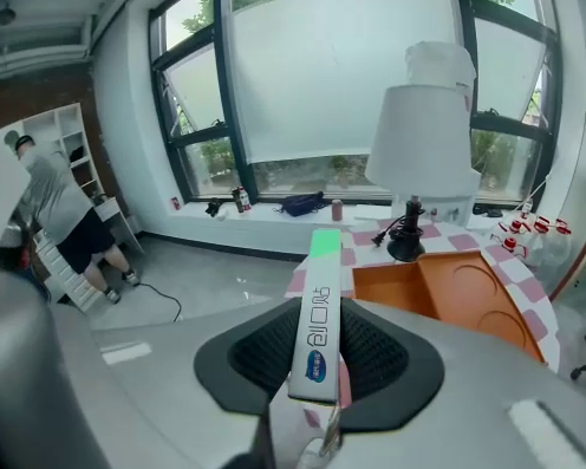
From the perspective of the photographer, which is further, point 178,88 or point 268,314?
point 178,88

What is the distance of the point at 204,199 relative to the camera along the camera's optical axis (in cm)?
185.7

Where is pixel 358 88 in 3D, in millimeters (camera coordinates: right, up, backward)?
(398, 959, -885)

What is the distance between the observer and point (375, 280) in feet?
1.109

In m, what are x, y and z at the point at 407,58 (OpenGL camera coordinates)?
(0.434, 0.714, -0.423)

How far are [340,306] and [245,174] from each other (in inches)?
60.85

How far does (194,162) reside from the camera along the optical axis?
1.758m

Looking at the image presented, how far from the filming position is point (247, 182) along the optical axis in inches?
59.63

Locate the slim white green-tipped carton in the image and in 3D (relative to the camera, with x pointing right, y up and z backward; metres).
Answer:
(317, 306), at (0.013, -0.043, -0.101)

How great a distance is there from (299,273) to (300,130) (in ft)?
3.788

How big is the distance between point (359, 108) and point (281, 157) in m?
0.711

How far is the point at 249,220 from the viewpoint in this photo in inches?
55.00

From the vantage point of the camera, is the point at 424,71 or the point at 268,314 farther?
the point at 424,71

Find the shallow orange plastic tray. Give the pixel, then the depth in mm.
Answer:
(466, 288), 208 mm

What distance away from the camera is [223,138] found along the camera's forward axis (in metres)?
1.461

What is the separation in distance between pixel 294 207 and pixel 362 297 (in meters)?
1.024

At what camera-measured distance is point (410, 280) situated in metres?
0.315

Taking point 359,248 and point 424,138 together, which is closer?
point 424,138

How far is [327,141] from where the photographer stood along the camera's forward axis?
117.6 cm
